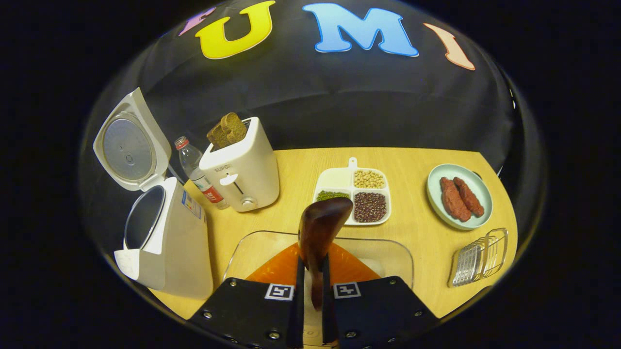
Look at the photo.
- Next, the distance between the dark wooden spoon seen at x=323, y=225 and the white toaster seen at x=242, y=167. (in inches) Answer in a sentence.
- Measured point to point, the dark wooden spoon seen at x=323, y=225 and the white toaster seen at x=242, y=167 are 8.2 inches apart.
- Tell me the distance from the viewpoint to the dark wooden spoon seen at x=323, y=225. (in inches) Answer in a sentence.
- The dark wooden spoon seen at x=323, y=225 sits 3.1 inches from the camera.
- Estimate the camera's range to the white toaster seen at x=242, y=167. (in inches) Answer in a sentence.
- In this image, the depth of the white toaster seen at x=242, y=167 is roughly 9.5 inches.
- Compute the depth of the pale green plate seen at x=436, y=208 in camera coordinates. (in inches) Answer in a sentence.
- The pale green plate seen at x=436, y=208 appears at a camera distance of 8.7 inches.
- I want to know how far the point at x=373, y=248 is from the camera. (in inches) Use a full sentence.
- The camera's distance to the point at x=373, y=248 comes out to 8.5 inches.
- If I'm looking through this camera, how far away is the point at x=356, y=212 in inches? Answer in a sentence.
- The point at x=356, y=212 appears at a camera distance of 10.7 inches.
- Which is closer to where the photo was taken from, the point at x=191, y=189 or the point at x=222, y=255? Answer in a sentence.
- In the depth comparison of the point at x=191, y=189 and the point at x=222, y=255, the closer one is the point at x=222, y=255.
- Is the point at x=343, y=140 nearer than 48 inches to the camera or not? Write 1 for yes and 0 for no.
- 1
